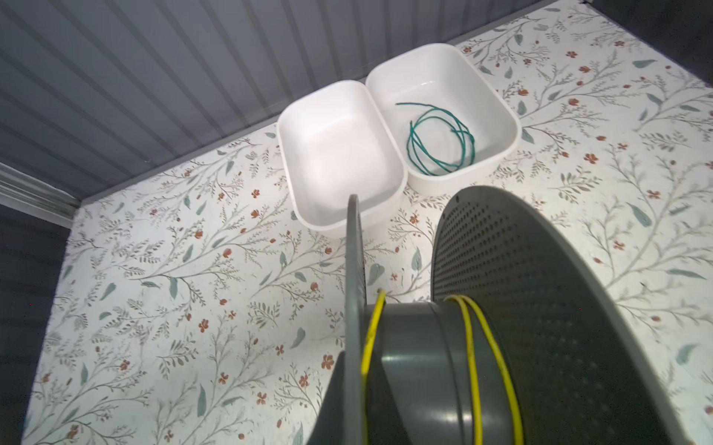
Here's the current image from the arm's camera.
| range the spot at pixel 102,329 to the grey perforated plastic spool located at 540,293 | 58.1 centimeters |
| depth reading for the spot at pixel 123,417 | 33.9 centimeters |
| nearer of the spot at pixel 407,397 and the spot at pixel 322,59 | the spot at pixel 407,397 |
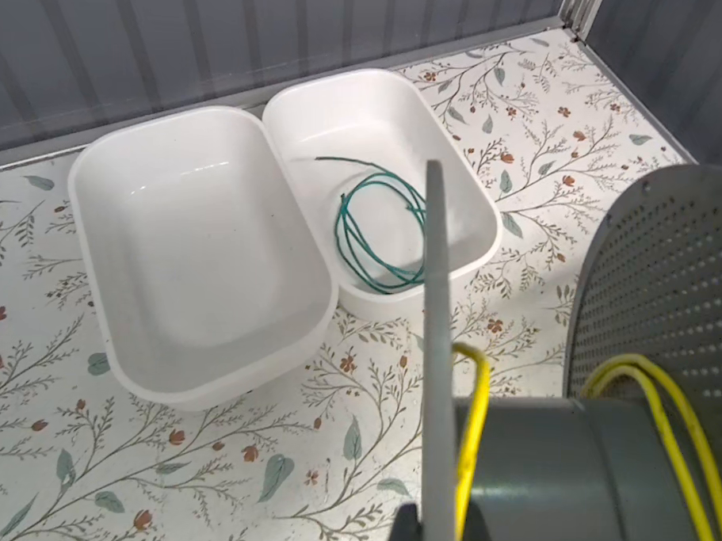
| range the spot at pixel 720,156 to the white tray located at 365,106 | 46.0 centimeters |
| depth reading for the spot at pixel 187,527 | 40.7 centimeters |
